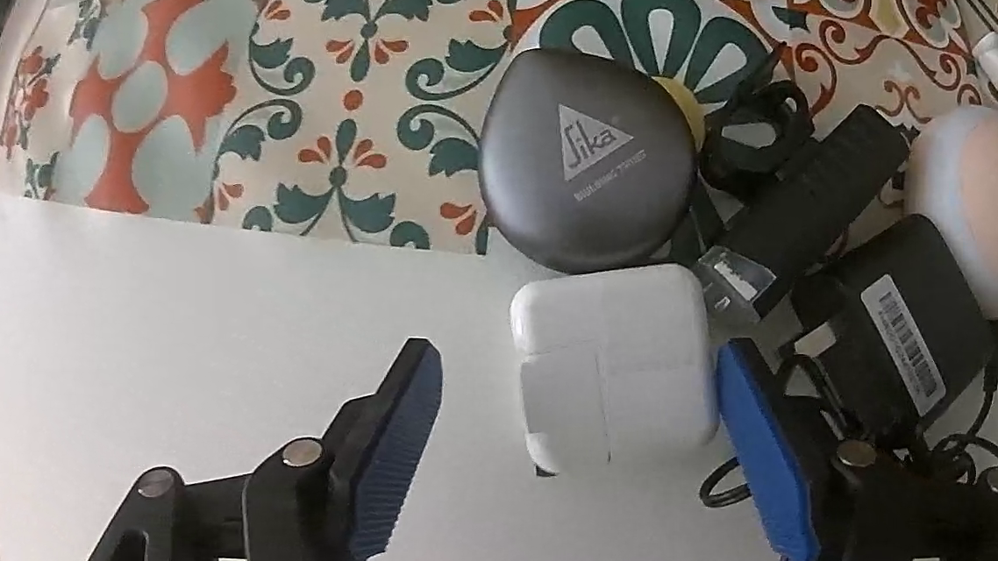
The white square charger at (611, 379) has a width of 4.3 centimetres.
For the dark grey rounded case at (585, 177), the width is 5.2 centimetres.
